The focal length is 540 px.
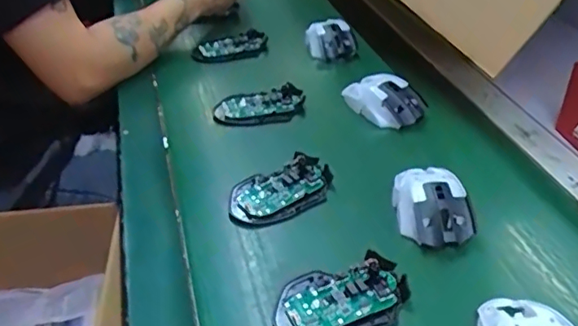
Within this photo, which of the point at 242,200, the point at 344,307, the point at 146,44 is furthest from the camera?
the point at 146,44

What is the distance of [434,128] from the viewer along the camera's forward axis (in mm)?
650

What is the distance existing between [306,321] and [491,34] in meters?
0.39

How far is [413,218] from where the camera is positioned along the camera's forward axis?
0.51m

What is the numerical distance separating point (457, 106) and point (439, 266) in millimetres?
280

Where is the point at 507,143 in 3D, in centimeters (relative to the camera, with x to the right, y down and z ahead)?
(25.6, -2.3, 63.4)

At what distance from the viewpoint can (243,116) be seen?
0.68 metres

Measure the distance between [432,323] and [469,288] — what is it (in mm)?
56

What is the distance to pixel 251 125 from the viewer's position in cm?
67.5

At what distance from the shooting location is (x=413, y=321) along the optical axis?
439 millimetres

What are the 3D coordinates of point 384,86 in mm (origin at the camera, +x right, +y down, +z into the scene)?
(119, -94, 672)

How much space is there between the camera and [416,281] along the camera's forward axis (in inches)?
18.45

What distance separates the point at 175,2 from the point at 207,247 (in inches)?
16.51

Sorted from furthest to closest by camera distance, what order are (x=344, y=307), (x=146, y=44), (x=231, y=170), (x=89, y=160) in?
(x=89, y=160), (x=146, y=44), (x=231, y=170), (x=344, y=307)

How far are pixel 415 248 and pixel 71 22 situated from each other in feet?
1.80

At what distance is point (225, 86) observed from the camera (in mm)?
745

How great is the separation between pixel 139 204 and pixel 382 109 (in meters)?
0.31

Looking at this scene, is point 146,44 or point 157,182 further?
point 146,44

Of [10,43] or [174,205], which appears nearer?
[174,205]

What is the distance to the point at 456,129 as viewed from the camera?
0.65 metres

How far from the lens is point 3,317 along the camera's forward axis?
33.15 inches

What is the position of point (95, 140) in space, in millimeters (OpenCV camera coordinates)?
(-322, -37, 900)

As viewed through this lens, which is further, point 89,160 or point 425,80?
point 89,160
